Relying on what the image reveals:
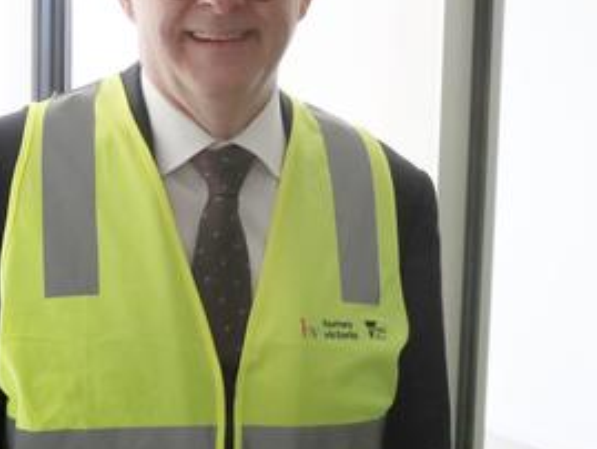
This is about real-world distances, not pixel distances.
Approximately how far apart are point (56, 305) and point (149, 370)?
108mm

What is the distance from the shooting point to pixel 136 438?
3.29ft

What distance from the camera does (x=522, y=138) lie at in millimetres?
3246

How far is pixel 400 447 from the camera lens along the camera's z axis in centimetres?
116

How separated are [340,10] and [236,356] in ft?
5.41

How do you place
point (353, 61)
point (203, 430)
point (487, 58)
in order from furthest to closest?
point (353, 61)
point (487, 58)
point (203, 430)

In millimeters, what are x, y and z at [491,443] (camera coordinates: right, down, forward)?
(634, 716, 3414)

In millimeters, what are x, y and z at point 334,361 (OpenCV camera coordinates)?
(36, 138, 1058)

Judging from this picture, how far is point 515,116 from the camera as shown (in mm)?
3240

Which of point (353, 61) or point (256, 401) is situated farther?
point (353, 61)

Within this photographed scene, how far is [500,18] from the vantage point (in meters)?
1.83

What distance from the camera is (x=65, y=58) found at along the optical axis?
3102 millimetres

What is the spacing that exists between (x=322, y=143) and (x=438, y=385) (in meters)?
0.30

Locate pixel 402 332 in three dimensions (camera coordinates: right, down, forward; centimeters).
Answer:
(11, 12, 111)

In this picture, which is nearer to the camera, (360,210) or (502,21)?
(360,210)

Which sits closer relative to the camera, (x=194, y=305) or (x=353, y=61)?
(x=194, y=305)

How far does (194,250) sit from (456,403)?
102cm

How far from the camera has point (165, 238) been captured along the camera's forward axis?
1.03 m

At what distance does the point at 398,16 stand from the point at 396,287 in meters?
0.89

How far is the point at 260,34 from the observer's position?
39.9 inches

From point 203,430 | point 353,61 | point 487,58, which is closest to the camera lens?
point 203,430

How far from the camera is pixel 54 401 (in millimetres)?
1000

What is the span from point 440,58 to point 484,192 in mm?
258
